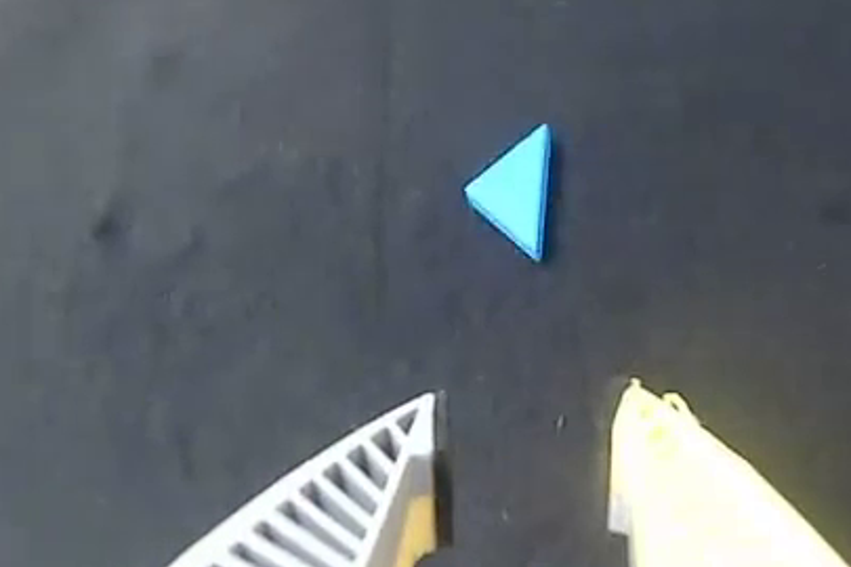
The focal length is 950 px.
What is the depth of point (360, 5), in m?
0.356
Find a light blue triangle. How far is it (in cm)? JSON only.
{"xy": [520, 194], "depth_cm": 29.1}
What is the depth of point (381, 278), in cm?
29.3
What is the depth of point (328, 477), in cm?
10.9
